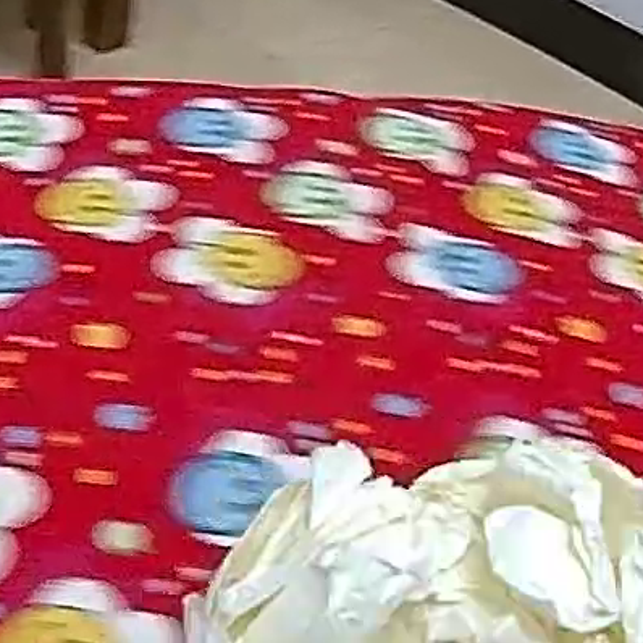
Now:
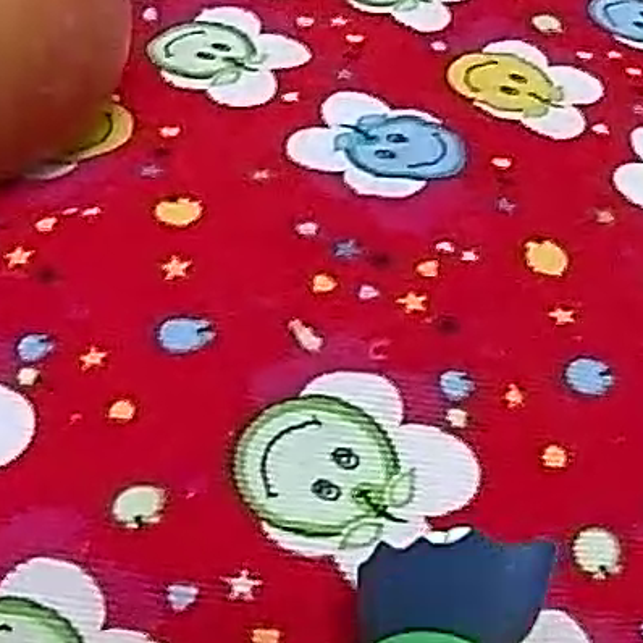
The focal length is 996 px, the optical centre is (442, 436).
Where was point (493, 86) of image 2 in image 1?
[77, 207]
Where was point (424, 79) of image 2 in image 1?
[24, 211]
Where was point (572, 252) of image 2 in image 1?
[124, 328]
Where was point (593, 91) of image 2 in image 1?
[162, 196]
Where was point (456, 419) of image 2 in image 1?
[24, 459]
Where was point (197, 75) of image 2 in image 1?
out of view
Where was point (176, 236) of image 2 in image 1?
out of view
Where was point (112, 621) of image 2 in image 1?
out of view
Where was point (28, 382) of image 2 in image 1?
out of view
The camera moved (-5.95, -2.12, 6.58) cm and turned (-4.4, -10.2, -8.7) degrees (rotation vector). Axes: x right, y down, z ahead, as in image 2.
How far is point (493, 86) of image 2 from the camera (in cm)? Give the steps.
In image 1: (77, 207)
Lens distortion: too large to triangulate
Estimated depth ≈ 23.4 cm
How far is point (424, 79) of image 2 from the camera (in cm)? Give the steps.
In image 1: (24, 211)
Lens distortion: too large to triangulate
Estimated depth ≈ 23.0 cm
